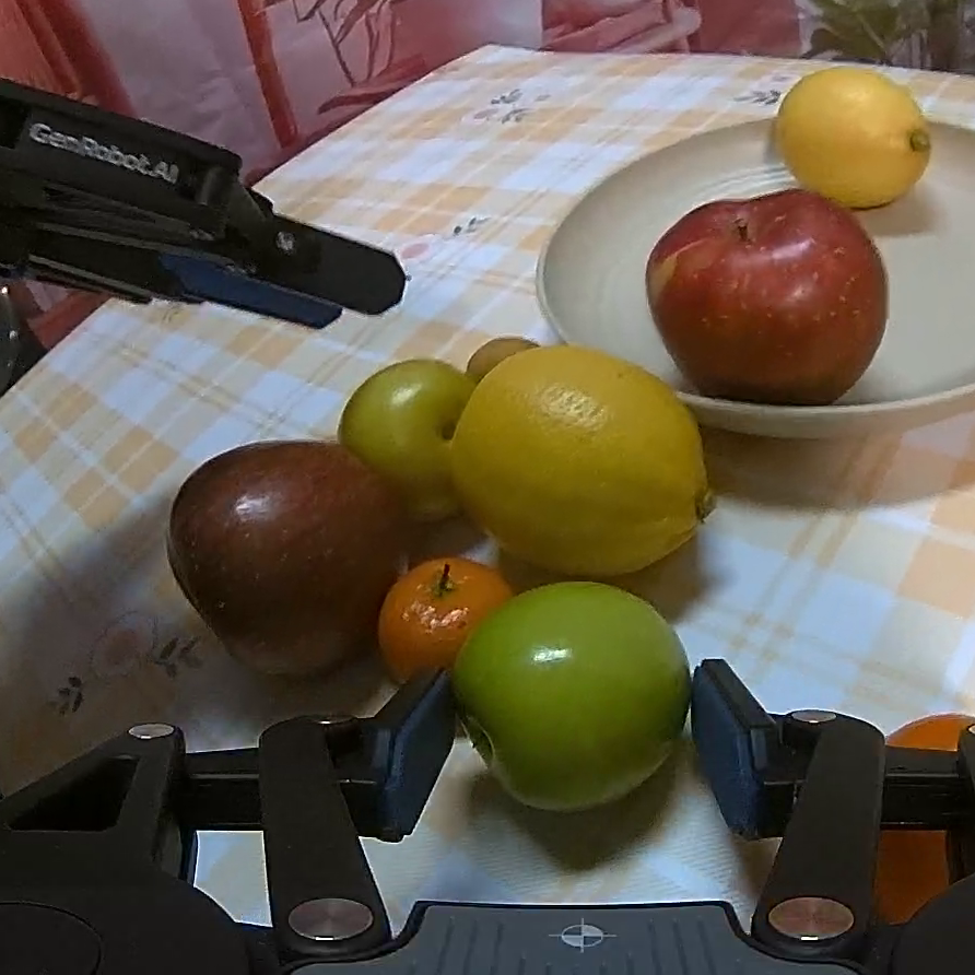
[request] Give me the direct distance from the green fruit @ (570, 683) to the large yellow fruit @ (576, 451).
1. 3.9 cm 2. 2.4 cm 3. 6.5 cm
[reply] 3.
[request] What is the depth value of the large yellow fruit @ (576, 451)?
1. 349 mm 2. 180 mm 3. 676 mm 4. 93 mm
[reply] 2.
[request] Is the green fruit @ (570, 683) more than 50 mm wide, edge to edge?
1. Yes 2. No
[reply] 2.
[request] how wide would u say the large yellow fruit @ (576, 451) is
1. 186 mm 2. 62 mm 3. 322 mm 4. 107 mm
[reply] 2.
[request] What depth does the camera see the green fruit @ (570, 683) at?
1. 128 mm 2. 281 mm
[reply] 1.
